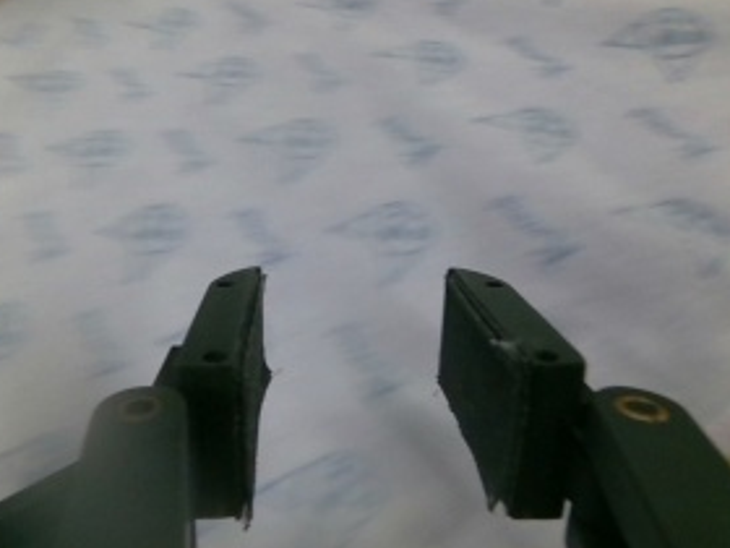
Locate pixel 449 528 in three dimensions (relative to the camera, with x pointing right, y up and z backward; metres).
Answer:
(0.019, -0.058, -0.132)

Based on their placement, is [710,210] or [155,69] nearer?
[710,210]

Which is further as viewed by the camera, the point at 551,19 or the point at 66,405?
the point at 551,19

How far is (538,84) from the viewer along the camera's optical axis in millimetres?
206

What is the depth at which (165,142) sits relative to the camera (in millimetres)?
210

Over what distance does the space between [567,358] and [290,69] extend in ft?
0.610

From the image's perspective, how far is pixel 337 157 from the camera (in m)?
0.197

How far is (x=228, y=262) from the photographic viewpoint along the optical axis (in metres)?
0.177

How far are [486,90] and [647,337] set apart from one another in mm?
102

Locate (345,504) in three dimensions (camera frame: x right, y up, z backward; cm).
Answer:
(-0.5, -5.6, -13.6)

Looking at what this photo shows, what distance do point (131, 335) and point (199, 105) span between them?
101 mm

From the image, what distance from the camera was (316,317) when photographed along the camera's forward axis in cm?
16.4

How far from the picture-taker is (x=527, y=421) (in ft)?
0.241

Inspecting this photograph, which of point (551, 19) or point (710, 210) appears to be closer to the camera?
point (710, 210)

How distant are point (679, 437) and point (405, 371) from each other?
91mm

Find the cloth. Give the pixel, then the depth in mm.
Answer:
(340,123), 205 mm

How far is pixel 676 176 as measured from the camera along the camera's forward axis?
0.179m

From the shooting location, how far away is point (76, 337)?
168 millimetres
